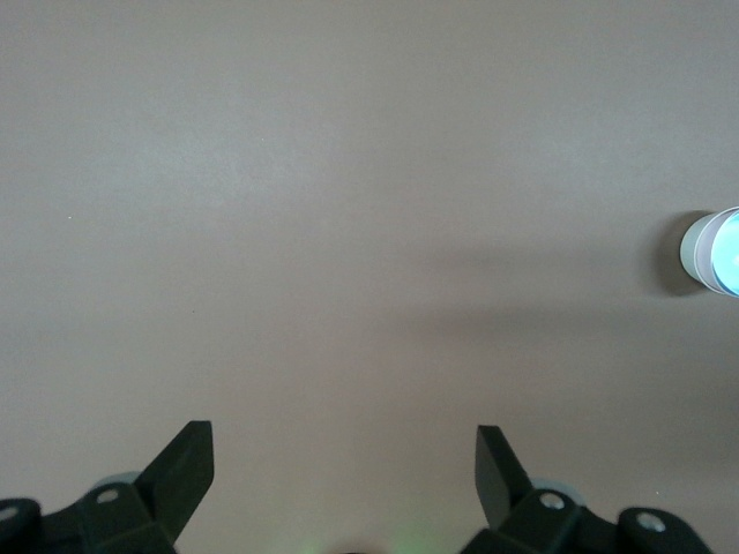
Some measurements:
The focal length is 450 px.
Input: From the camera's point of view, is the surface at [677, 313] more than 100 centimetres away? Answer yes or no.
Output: No.
